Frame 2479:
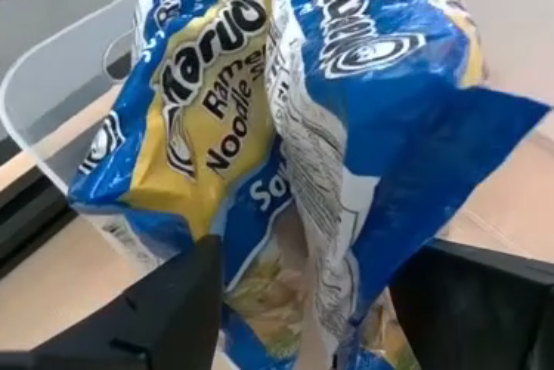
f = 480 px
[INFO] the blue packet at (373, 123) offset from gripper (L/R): 0.7 centimeters to the right
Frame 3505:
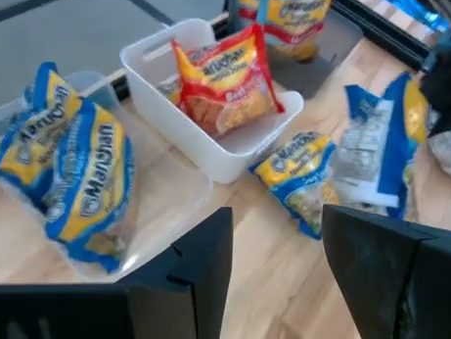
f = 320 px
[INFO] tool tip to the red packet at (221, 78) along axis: 28.5 centimeters
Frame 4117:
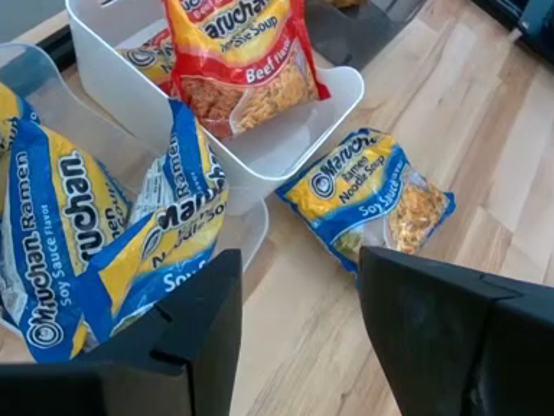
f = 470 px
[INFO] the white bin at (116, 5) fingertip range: 31.4 centimeters
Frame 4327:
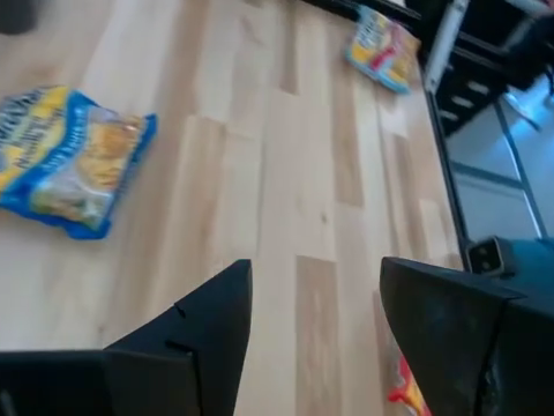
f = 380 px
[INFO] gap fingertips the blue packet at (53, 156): 28.3 centimeters
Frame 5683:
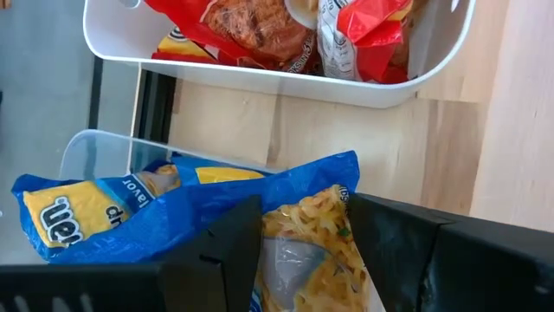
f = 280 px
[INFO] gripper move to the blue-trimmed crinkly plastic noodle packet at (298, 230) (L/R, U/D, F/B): 0.4 centimeters to the left, 0.2 centimeters down and 1.3 centimeters back
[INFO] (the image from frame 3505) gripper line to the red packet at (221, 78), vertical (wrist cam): 2.4 centimeters up
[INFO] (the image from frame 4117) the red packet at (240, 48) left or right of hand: left
